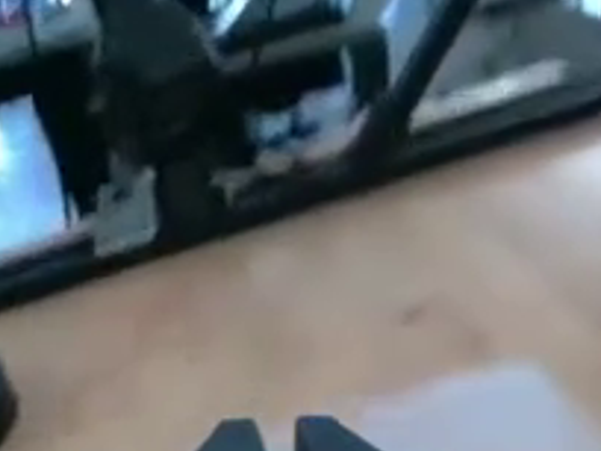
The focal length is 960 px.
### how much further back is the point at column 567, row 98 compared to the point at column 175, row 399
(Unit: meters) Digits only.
0.253

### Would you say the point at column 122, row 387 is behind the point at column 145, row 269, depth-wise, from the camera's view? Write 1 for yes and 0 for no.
0

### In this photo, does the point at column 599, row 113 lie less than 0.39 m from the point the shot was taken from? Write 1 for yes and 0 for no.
0

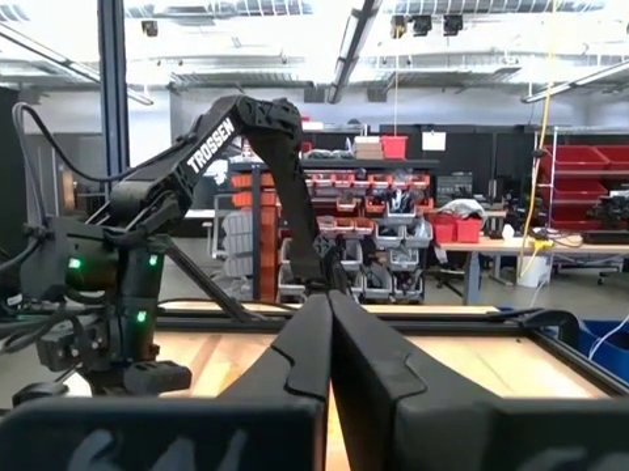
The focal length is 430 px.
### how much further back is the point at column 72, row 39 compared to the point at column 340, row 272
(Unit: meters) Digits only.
3.503

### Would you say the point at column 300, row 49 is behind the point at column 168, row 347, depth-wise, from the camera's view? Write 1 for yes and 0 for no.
1

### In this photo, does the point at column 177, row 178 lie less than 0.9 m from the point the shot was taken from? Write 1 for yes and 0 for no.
1

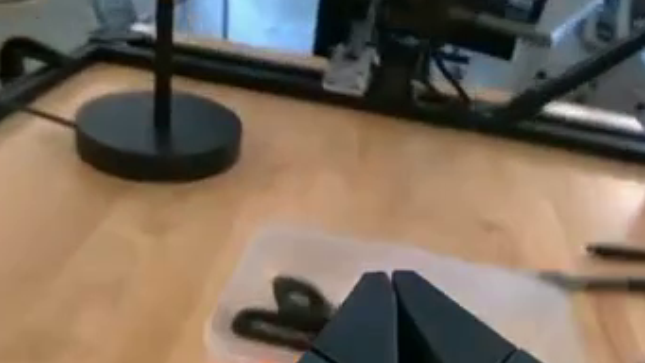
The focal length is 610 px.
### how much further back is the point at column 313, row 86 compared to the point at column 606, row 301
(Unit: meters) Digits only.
0.276

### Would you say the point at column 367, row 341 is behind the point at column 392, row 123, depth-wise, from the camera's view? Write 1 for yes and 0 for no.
0

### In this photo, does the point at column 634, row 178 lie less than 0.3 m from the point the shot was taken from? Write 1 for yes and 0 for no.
0

